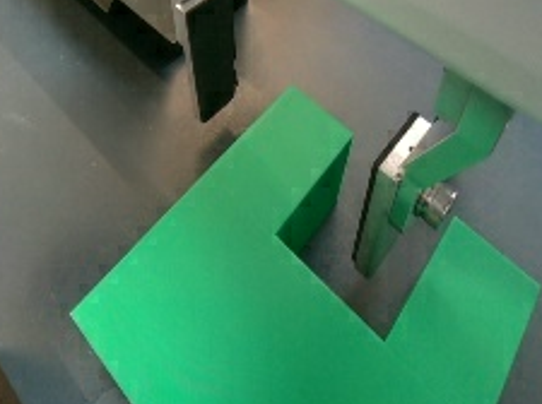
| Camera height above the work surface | 12.8 cm |
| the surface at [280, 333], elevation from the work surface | 3.0 cm |
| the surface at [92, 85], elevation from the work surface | 0.0 cm |
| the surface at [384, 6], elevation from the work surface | 9.1 cm |
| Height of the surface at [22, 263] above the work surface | 0.0 cm |
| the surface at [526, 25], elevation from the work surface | 9.9 cm |
